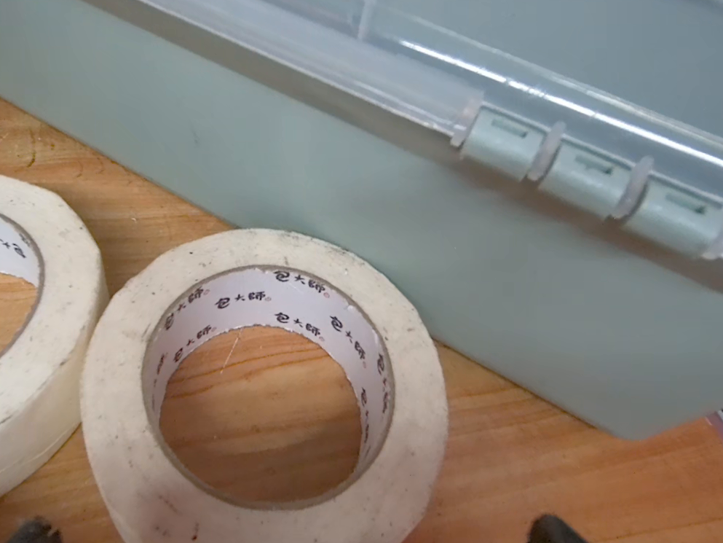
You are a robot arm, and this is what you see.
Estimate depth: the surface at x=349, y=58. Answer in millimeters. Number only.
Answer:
129
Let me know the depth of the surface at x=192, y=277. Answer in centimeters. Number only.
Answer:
17.0
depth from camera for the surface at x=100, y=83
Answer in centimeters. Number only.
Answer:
19.0
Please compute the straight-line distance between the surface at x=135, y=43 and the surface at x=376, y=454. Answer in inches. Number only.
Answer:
6.0
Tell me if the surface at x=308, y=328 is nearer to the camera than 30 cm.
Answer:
Yes.
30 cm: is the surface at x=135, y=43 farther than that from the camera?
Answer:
No.
